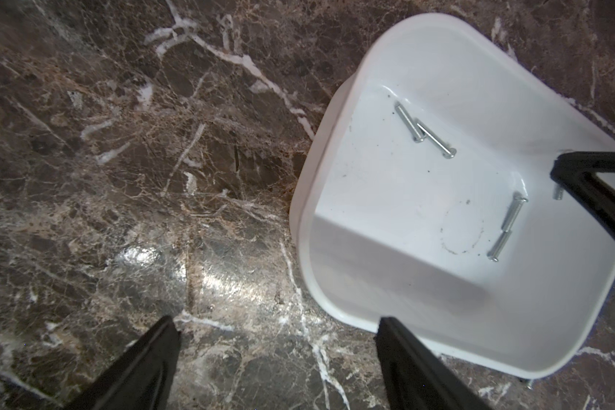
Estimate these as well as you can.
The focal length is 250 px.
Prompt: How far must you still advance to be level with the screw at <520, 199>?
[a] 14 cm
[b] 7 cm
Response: [a]

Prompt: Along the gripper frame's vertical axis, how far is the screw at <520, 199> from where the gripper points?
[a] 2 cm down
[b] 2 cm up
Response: [a]

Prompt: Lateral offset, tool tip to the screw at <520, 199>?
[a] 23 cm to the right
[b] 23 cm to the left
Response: [a]

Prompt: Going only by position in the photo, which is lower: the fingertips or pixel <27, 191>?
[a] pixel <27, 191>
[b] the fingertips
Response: [b]

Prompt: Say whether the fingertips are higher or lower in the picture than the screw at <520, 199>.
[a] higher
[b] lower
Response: [b]

